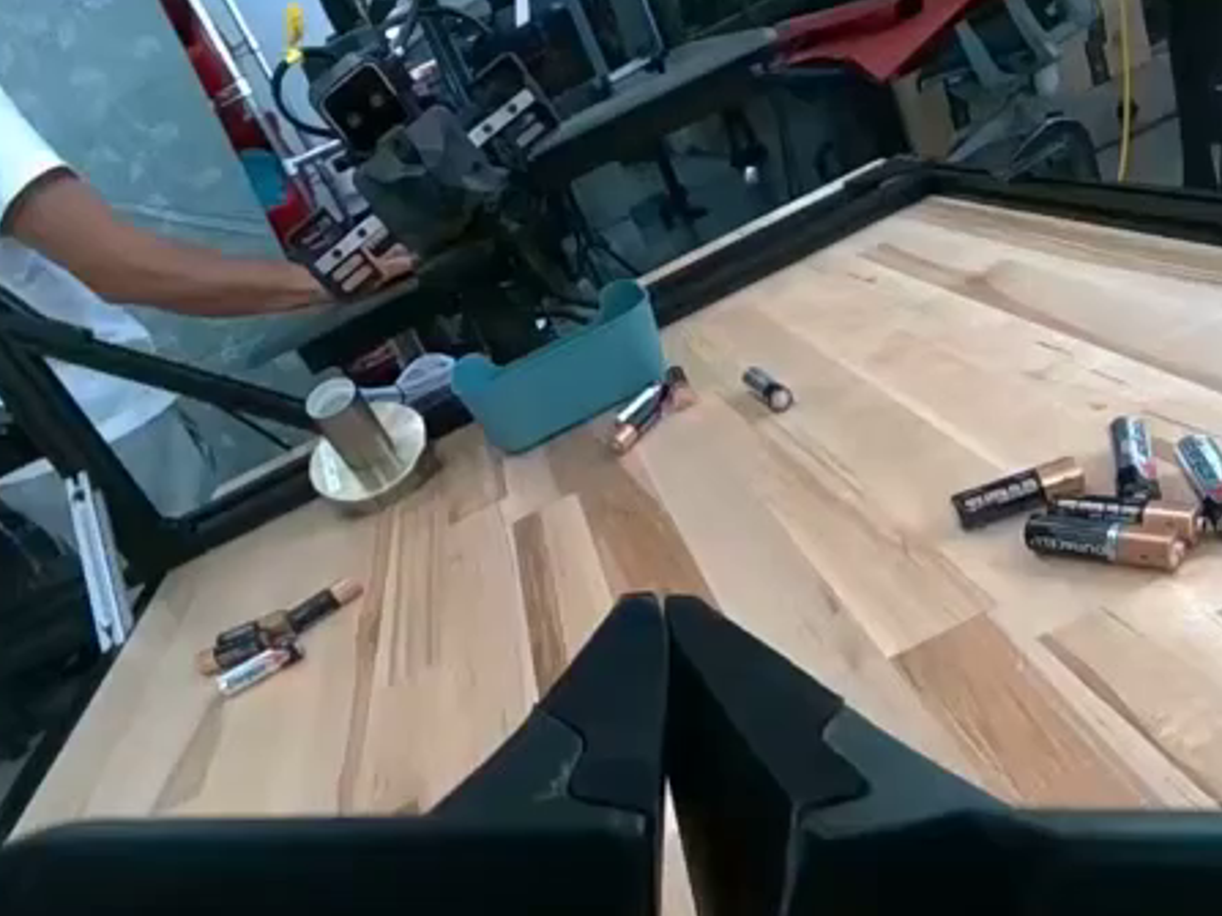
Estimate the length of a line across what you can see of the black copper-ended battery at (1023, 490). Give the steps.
Actual size: about 4.8 cm
Opposite edges: (959, 512), (1081, 472)
Apparent size = sqrt((1081 - 959)^2 + (512 - 472)^2) = 128 px
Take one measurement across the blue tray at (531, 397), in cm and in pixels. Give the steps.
Actual size: about 14.1 cm
Opposite edges: (472, 415), (656, 323)
Apparent size = sqrt((656 - 472)^2 + (415 - 323)^2) = 206 px
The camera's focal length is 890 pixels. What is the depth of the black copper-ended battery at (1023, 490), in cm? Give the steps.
Distance = focal length * actual size / apparent size = 890 * 4.8 / 128 = 33.4 cm
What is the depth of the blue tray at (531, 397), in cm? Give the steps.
Distance = focal length * actual size / apparent size = 890 * 14.1 / 206 = 60.9 cm
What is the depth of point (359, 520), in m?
0.663
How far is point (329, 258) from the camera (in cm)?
55.3
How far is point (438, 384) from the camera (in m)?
0.812
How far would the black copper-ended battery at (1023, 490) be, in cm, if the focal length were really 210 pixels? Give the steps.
Distance = focal length * actual size / apparent size = 210 * 4.8 / 128 = 7.9 cm
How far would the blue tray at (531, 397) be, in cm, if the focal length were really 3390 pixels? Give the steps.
Distance = focal length * actual size / apparent size = 3390 * 14.1 / 206 = 232.0 cm
